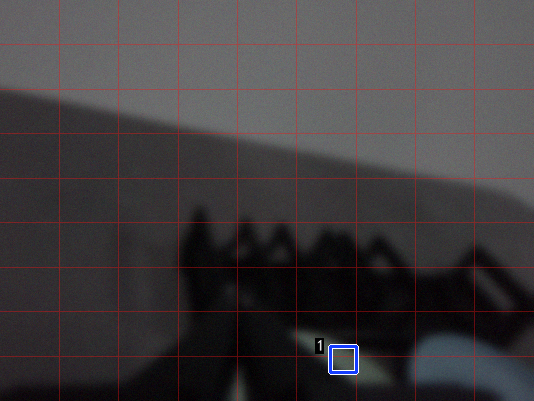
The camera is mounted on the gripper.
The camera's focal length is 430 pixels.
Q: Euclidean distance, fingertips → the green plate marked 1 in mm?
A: 325 mm
